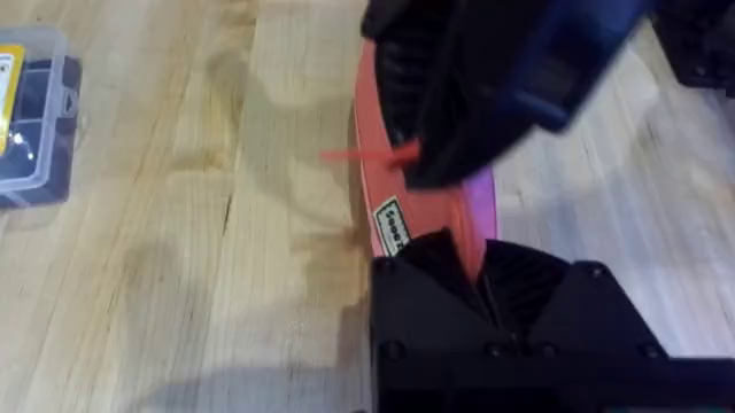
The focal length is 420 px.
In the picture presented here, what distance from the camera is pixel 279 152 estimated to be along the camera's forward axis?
1.027 feet

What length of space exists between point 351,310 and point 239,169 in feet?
0.429

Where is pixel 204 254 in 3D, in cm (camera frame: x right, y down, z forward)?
(-10.4, 2.8, 27.4)

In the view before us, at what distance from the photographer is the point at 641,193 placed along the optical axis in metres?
0.324

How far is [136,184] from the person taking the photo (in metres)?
0.292

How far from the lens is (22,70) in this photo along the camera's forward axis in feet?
0.930

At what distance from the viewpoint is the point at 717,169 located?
13.38 inches

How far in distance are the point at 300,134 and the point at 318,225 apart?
0.077 meters

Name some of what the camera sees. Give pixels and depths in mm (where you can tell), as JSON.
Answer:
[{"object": "clear plastic box", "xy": [28, 121]}, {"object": "small white label", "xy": [392, 225], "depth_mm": 209}, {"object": "pouch", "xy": [395, 172], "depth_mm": 206}]

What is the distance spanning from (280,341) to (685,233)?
0.302m

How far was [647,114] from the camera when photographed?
36.0 centimetres

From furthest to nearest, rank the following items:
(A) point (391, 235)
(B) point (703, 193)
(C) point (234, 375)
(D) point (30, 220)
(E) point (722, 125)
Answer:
(E) point (722, 125) → (B) point (703, 193) → (D) point (30, 220) → (C) point (234, 375) → (A) point (391, 235)

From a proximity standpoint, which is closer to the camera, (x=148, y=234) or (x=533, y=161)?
(x=148, y=234)

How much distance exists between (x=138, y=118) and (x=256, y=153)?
9.5 centimetres

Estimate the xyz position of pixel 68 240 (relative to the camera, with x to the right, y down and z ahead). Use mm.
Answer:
(-192, 19, 271)

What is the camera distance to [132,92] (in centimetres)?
32.6

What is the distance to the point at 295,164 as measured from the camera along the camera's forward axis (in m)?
0.310

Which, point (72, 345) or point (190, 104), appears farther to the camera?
point (190, 104)
